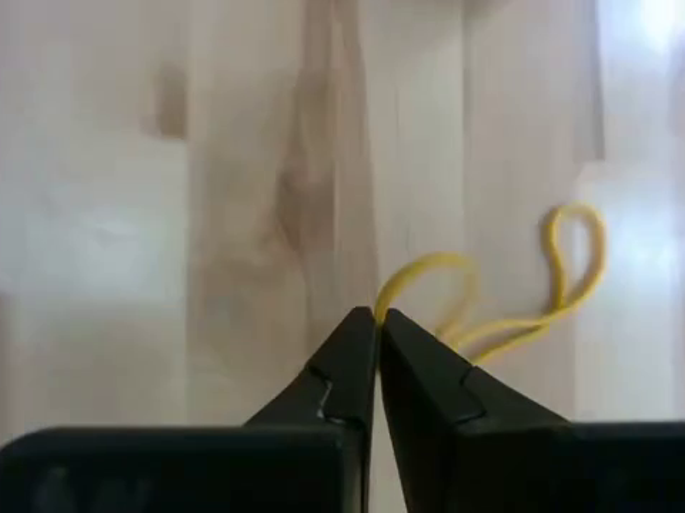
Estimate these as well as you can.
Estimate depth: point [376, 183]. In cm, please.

15.2

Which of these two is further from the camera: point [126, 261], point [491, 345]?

point [491, 345]

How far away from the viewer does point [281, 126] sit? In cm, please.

14.5

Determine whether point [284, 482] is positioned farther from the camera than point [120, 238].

No.

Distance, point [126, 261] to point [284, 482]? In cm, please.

11.5

